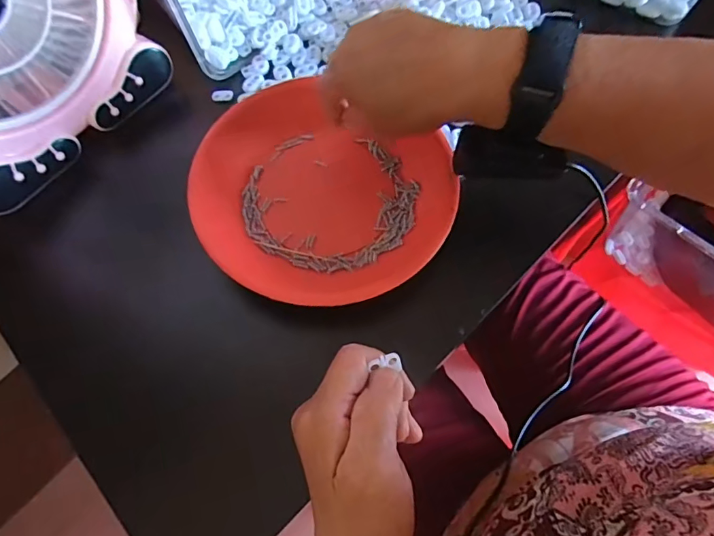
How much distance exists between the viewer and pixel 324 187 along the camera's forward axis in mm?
373

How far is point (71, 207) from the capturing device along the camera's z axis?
1.362ft

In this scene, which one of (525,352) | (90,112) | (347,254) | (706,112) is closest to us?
(706,112)

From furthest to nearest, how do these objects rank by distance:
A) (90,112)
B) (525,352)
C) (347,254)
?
(525,352) → (90,112) → (347,254)

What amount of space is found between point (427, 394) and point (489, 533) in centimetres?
23.7

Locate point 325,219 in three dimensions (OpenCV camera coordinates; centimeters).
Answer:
(-2.5, -3.8, 36.0)

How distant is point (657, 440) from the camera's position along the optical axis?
29.4 centimetres

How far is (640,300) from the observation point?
627 millimetres

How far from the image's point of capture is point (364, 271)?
33.2 centimetres

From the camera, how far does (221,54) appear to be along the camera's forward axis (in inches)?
16.63

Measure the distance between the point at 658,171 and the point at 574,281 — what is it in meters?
0.262

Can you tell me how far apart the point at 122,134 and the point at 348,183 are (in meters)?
0.209

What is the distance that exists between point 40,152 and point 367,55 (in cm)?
28.0

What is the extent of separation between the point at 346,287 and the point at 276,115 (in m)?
0.165

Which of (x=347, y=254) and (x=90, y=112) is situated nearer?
(x=347, y=254)

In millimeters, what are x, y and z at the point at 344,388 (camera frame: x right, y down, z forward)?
(-6, 61, 235)

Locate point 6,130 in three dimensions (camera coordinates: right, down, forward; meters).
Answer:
(-0.266, -0.104, 0.351)

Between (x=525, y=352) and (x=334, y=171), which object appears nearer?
(x=334, y=171)

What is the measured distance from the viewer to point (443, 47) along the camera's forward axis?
26.1 centimetres

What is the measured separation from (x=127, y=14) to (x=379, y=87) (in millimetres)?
240

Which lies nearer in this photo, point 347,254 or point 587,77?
point 587,77

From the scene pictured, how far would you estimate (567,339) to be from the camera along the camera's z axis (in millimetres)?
468

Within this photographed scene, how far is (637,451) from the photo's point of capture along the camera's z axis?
288 mm
